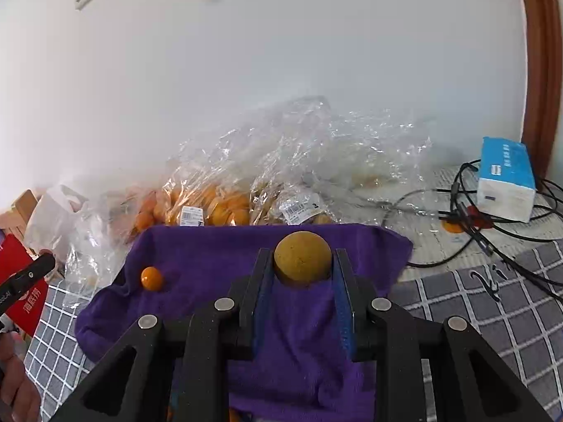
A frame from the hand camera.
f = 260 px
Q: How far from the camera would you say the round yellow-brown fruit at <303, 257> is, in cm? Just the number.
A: 11.3
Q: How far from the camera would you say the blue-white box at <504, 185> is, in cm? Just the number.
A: 25.0
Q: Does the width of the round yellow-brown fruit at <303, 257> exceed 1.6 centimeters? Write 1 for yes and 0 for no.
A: 1
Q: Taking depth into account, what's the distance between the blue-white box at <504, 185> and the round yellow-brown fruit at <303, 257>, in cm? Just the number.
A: 29.5
